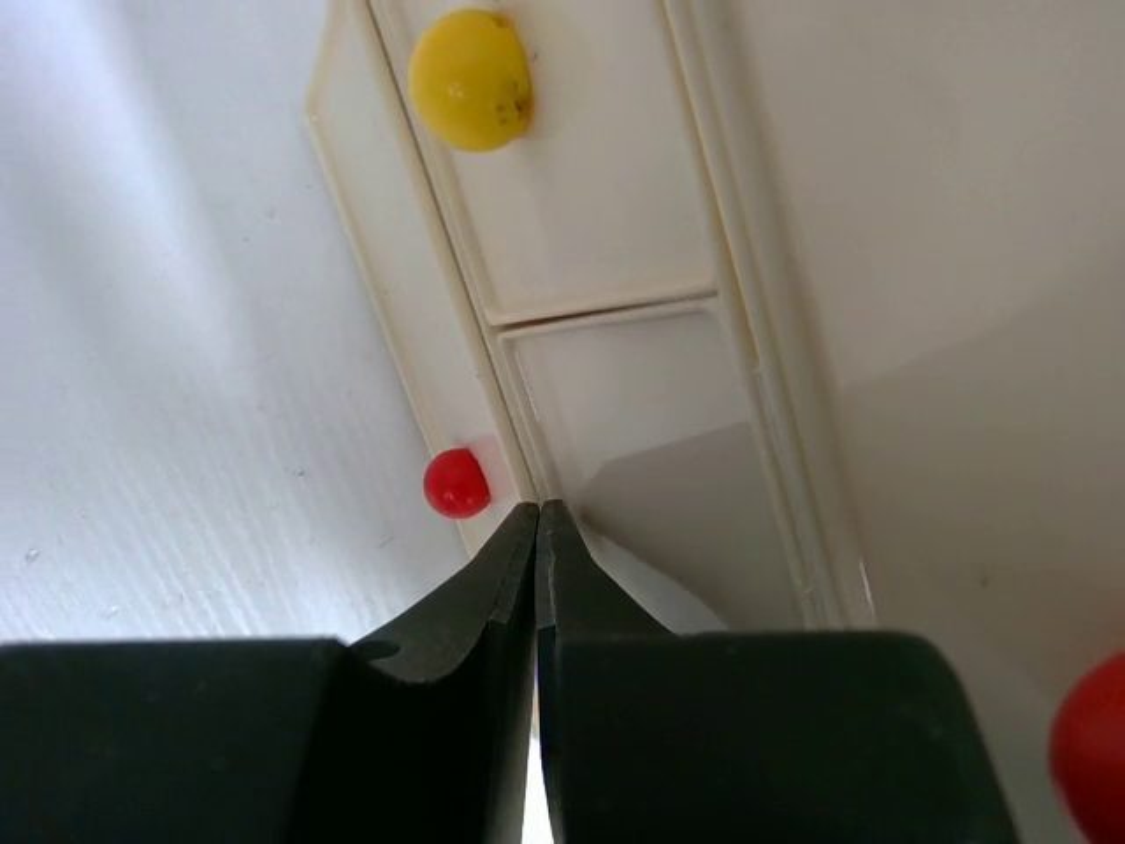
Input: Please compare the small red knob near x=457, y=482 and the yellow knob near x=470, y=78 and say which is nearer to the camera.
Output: The yellow knob
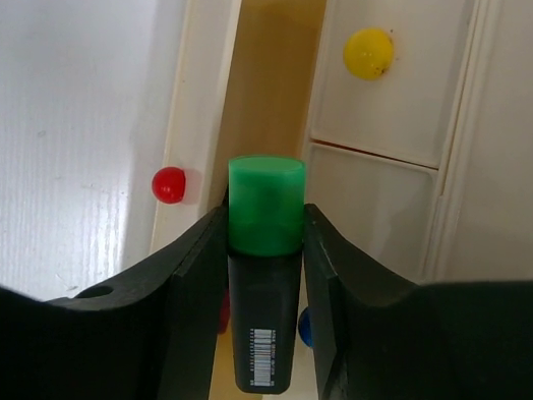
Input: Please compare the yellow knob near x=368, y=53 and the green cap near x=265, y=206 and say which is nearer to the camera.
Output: The green cap
